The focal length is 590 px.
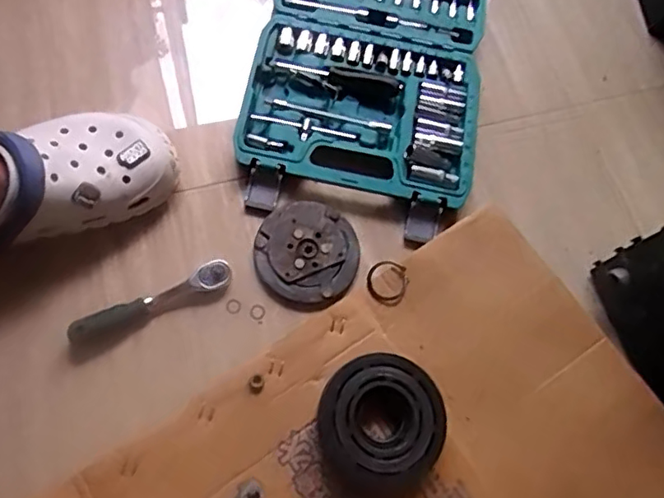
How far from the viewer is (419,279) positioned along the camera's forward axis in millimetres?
564

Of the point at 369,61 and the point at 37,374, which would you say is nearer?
the point at 37,374

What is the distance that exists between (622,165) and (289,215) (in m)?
0.373

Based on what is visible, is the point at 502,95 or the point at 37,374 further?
the point at 502,95

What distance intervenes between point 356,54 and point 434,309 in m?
0.278

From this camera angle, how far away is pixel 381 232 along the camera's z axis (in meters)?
0.590

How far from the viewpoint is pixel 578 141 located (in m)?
0.654

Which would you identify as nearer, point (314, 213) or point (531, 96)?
point (314, 213)

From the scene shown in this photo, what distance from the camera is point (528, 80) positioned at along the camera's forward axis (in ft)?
2.172

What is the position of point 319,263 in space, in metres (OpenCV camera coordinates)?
(-0.013, 0.013, 0.560)

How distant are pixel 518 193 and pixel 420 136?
127 millimetres

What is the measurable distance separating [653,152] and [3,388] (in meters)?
0.705

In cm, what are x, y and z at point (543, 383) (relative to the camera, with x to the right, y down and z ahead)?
(18.4, 11.6, 53.9)

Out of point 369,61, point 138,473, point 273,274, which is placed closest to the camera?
point 138,473

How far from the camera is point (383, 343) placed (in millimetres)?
547

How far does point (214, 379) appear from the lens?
0.515 metres

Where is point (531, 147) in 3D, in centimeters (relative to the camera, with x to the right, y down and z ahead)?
(21.5, -11.2, 64.3)

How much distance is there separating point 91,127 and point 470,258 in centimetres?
37.5

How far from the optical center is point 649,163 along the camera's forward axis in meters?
0.665

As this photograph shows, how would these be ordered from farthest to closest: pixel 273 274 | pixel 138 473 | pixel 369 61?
pixel 369 61 → pixel 273 274 → pixel 138 473

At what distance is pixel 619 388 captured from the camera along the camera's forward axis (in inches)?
21.19

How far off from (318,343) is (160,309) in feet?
0.482

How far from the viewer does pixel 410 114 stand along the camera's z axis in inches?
24.00
